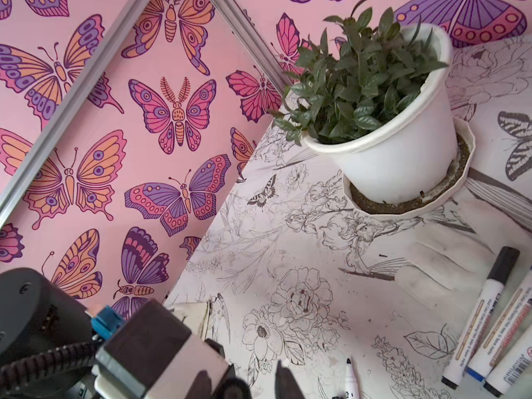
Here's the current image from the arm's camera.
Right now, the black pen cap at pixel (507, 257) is 30.3 centimetres from the gripper tips.
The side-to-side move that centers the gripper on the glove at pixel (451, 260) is 22.9 centimetres to the right.
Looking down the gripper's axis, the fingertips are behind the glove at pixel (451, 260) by 19.4 centimetres.
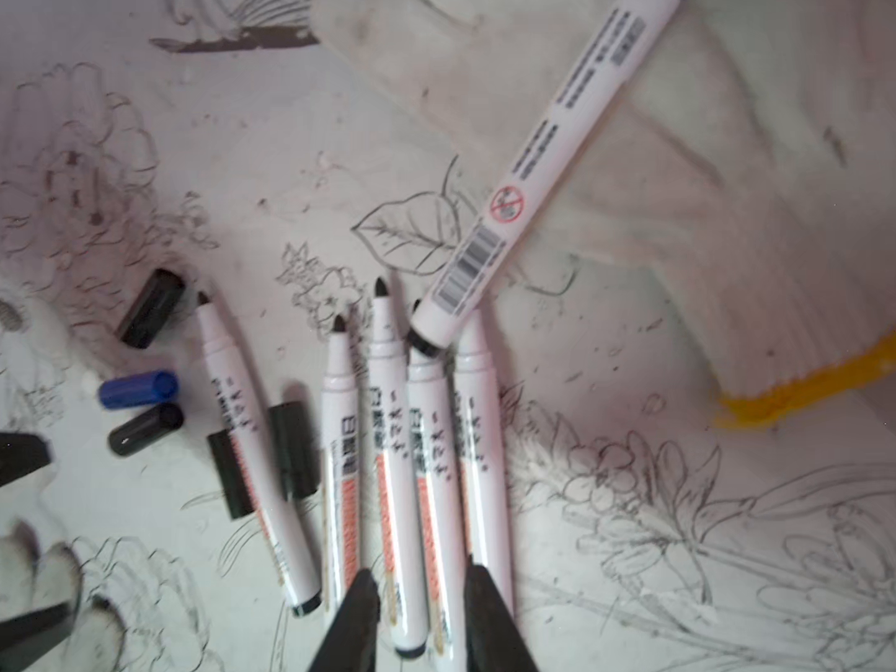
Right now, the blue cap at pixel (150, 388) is 14.7 centimetres from the gripper tips.
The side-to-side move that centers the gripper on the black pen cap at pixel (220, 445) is 8.2 centimetres to the left.
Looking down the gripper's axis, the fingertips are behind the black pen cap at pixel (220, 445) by 7.4 centimetres.
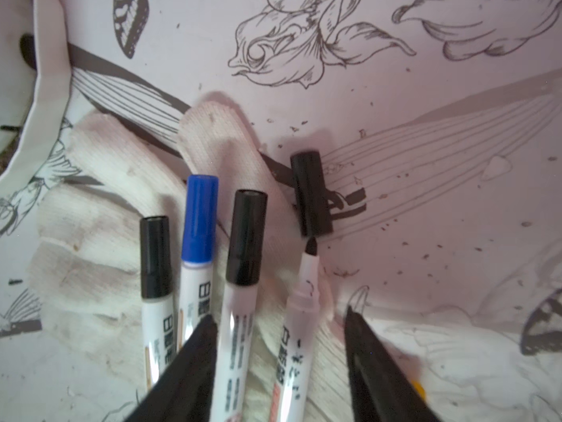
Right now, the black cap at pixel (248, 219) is 3.9 centimetres from the gripper tips.
